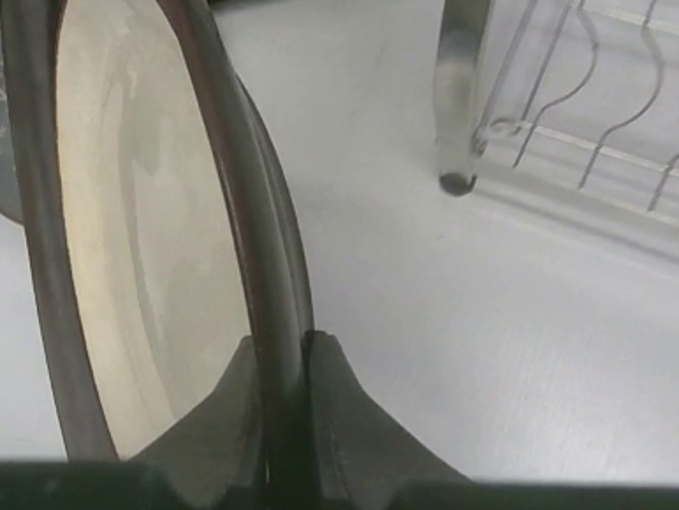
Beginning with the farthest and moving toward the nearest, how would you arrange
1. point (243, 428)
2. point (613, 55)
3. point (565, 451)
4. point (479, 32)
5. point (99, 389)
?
point (613, 55), point (565, 451), point (479, 32), point (99, 389), point (243, 428)

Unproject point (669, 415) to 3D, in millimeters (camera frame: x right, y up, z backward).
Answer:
(189, -93, -404)

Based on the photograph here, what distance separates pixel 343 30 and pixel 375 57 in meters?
0.03

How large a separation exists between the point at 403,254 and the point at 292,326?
0.35m

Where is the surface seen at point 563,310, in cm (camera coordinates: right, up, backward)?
(13.6, -3.4, -42.8)

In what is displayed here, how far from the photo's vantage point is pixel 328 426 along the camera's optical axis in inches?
3.62

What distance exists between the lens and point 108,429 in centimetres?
24.8

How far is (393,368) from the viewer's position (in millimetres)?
437

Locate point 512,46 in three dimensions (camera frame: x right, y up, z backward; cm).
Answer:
(11.6, 14.0, -47.4)

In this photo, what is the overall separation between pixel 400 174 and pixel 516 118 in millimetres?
83

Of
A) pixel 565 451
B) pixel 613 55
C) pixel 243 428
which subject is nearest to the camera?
pixel 243 428

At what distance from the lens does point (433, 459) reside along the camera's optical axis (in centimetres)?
8.3

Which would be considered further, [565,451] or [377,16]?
[377,16]

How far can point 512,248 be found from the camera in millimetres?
442

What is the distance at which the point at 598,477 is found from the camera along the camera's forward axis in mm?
402

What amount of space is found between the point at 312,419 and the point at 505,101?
0.41m

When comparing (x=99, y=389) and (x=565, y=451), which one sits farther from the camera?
(x=565, y=451)

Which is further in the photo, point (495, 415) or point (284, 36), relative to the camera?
point (284, 36)

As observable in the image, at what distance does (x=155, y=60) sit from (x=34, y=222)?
0.12m

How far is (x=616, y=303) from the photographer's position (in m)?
0.42

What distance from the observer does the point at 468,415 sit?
42.3cm

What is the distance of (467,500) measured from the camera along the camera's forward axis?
34mm

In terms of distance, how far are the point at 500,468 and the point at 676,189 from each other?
0.20m
